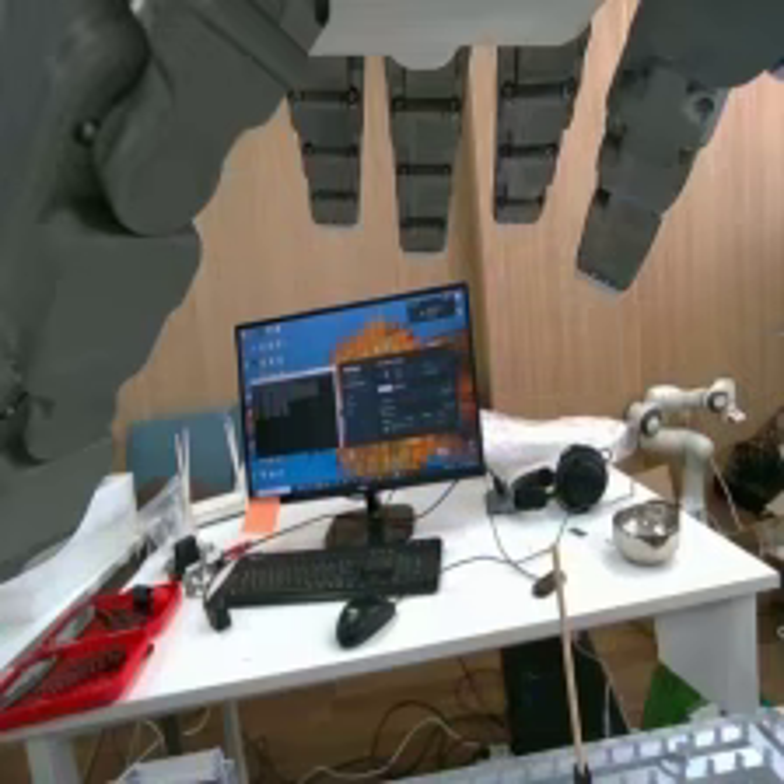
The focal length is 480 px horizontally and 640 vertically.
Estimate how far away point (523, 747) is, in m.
1.073
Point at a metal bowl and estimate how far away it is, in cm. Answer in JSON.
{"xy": [649, 533], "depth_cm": 81.6}
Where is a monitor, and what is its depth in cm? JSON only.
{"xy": [369, 397], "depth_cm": 108.9}
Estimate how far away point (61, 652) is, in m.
0.811
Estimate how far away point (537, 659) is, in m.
1.060
